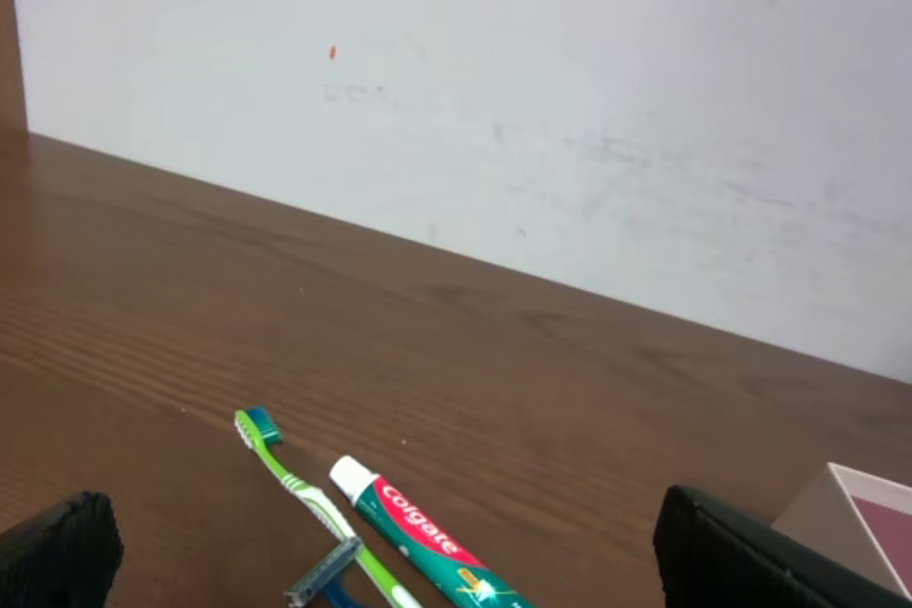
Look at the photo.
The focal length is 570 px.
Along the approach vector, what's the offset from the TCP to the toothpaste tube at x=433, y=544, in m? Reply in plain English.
The forward distance from the fingertips along the gripper's axis to the toothpaste tube at x=433, y=544 is 0.126m.
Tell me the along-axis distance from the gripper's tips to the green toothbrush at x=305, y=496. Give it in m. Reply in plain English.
The remaining forward travel before the fingers are even with the green toothbrush at x=305, y=496 is 0.153m.
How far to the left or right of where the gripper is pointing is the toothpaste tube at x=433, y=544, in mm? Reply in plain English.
To line the gripper up with the toothpaste tube at x=433, y=544, it needs to move 29mm right.
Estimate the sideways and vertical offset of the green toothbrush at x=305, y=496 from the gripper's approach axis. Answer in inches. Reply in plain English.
To line the gripper up with the green toothbrush at x=305, y=496 in its own frame, it should move 1.4in left and 5.6in down.
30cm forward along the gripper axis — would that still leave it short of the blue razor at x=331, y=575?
Nope
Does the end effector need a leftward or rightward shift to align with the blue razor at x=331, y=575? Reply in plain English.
To bring the tool in line with the blue razor at x=331, y=575, nudge it left.
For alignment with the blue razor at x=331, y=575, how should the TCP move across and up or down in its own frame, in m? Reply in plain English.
The sideways and vertical offset from the gripper's axis to the blue razor at x=331, y=575 is 0.019m left and 0.145m down.
